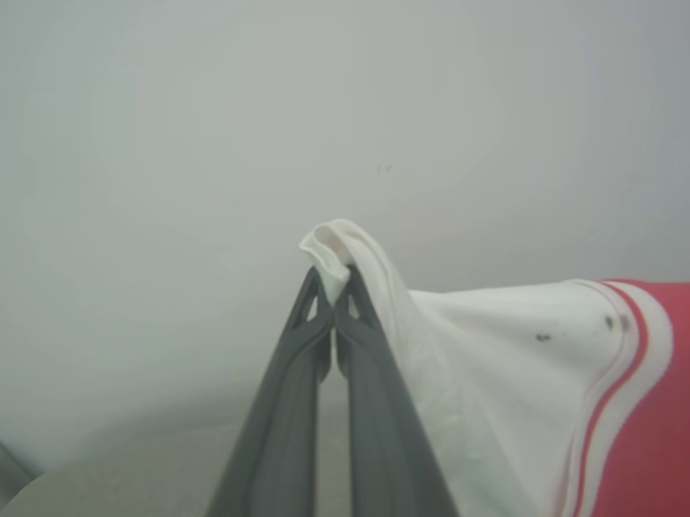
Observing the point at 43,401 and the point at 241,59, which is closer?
the point at 241,59

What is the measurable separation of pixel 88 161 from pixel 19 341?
0.306 meters

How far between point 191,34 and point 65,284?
0.358m

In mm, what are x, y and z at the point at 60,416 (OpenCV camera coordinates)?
(-464, 258, 567)

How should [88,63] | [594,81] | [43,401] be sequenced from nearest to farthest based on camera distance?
[88,63] → [594,81] → [43,401]

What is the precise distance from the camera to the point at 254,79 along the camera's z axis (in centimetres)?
37.9

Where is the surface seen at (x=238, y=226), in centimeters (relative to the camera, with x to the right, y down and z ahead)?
(-13.5, -4.1, 45.1)

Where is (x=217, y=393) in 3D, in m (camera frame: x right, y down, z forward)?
(-0.206, 0.219, 0.575)

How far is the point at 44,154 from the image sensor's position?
389 millimetres

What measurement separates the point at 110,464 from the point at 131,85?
1.389ft

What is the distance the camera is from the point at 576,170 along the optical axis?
18.19 inches

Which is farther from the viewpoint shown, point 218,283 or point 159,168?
point 218,283

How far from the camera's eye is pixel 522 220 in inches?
19.17

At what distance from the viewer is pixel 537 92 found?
41.4 cm

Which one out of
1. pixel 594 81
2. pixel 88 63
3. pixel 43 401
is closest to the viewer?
pixel 88 63

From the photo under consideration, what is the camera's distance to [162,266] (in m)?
0.465

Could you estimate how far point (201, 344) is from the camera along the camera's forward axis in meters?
0.528

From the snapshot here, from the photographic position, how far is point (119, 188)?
414 mm

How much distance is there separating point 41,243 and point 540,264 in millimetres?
680

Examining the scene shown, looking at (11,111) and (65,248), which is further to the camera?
(65,248)

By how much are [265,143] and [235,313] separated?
0.800 ft

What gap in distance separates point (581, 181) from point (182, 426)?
72.5 centimetres

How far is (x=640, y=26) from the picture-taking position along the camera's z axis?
390mm
